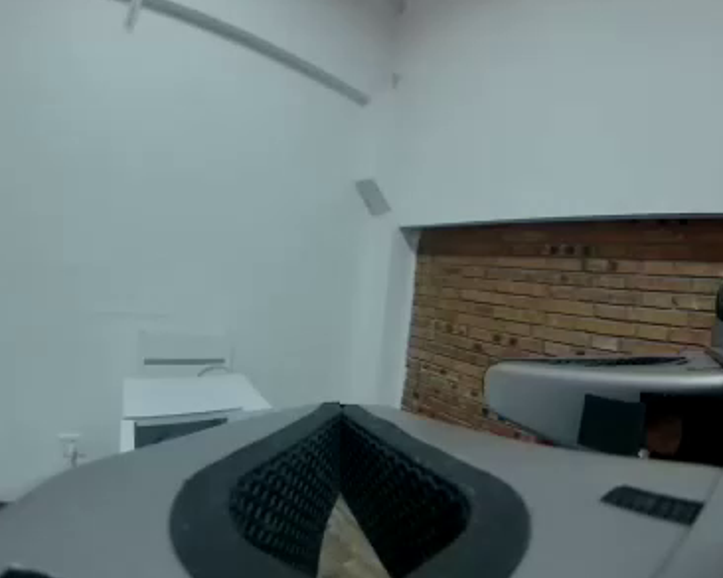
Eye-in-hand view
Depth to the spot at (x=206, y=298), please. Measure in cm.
106.9 centimetres
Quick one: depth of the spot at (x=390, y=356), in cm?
161.2 centimetres
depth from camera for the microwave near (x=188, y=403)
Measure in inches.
31.7 inches
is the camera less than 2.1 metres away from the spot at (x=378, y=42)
Yes
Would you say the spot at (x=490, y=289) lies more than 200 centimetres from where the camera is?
No
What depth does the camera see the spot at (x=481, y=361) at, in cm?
136.1 centimetres
